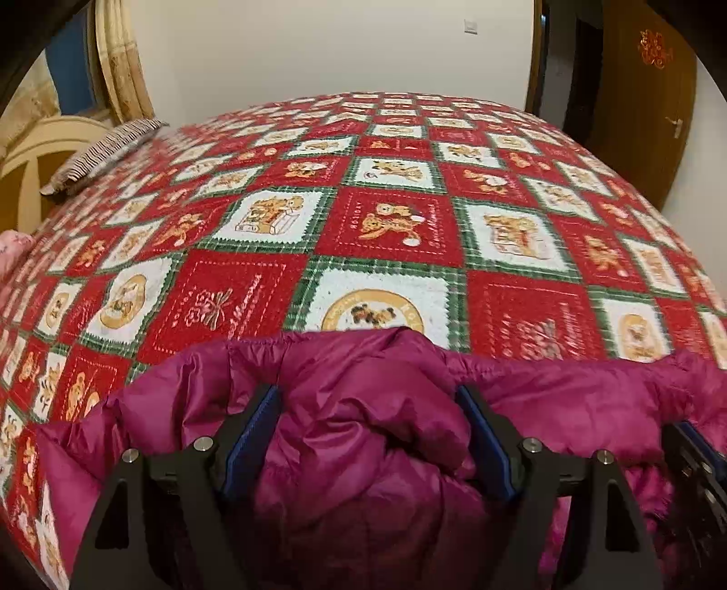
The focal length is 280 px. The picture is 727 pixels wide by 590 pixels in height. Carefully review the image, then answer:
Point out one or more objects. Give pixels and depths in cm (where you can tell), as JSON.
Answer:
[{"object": "magenta puffer jacket", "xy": [364, 436], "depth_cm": 8.4}, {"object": "cream headboard", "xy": [41, 150]}, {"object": "striped pillow", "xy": [100, 154]}]

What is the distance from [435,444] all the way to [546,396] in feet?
0.17

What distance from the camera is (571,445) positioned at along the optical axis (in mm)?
81

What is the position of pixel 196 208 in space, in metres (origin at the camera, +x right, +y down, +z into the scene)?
(-0.174, -0.109, 0.233)

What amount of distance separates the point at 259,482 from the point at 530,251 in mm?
210

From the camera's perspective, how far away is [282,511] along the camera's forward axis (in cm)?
7.2

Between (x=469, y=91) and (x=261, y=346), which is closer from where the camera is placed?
(x=261, y=346)

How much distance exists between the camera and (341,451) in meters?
0.08

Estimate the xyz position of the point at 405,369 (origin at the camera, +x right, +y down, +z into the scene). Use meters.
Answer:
(0.013, 0.019, 0.097)

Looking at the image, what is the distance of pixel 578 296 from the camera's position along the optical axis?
151 mm

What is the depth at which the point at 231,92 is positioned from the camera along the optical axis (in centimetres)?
98.7

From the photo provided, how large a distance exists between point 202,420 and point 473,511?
4.21 inches

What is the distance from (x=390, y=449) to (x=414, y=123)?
0.49 m

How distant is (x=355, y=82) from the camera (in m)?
1.05

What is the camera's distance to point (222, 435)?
72mm

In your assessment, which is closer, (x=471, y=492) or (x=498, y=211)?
(x=471, y=492)

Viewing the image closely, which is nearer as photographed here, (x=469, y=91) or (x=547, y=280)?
(x=547, y=280)

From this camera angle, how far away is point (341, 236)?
187mm
